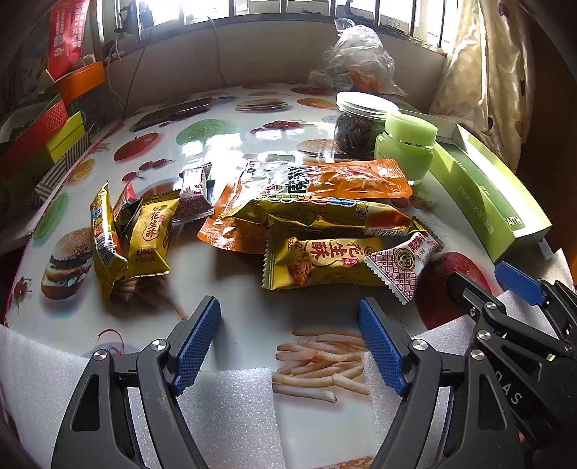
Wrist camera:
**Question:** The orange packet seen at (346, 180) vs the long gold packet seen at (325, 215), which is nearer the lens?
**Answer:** the long gold packet

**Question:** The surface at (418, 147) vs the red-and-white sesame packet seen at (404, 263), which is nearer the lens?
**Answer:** the red-and-white sesame packet seen at (404, 263)

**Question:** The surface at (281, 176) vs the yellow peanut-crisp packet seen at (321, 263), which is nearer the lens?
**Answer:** the yellow peanut-crisp packet seen at (321, 263)

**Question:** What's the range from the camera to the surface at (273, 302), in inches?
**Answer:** 4.9 inches

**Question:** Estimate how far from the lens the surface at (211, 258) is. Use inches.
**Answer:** 5.6 inches

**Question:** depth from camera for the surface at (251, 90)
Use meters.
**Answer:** 0.424 meters

